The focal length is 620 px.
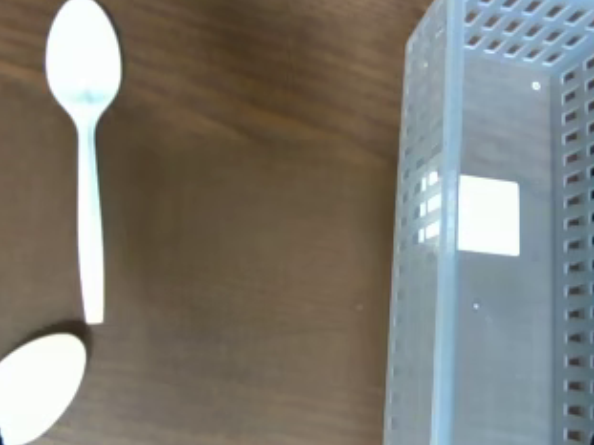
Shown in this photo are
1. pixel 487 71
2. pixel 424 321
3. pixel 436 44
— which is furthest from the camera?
pixel 487 71

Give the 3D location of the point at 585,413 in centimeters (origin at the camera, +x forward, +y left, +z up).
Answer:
(33.5, -15.7, -10.4)

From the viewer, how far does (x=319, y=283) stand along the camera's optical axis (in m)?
0.34

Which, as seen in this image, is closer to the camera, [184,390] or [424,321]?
[424,321]

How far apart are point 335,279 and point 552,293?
0.445ft

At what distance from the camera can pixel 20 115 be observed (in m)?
0.32

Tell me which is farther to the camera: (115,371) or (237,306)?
(237,306)

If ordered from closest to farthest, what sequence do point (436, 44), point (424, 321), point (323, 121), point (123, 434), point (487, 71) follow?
point (424, 321) < point (123, 434) < point (436, 44) < point (323, 121) < point (487, 71)

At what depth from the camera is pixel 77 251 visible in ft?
1.03

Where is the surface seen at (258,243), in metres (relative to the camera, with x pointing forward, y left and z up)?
(0.338, 0.021, -0.012)

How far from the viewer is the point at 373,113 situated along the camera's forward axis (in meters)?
0.37

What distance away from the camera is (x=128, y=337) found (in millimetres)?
311

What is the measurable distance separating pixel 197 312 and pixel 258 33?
0.17 meters

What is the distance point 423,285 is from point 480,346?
0.09 meters

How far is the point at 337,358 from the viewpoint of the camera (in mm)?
335

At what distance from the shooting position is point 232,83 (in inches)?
13.90

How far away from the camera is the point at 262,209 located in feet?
1.12

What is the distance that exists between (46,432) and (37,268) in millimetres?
80

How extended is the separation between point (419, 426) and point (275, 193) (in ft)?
0.48

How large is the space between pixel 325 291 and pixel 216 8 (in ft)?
0.57

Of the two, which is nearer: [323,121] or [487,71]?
[323,121]

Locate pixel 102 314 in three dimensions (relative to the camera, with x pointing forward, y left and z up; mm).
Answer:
(311, 98, -46)

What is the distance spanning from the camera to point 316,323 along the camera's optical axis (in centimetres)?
33.6
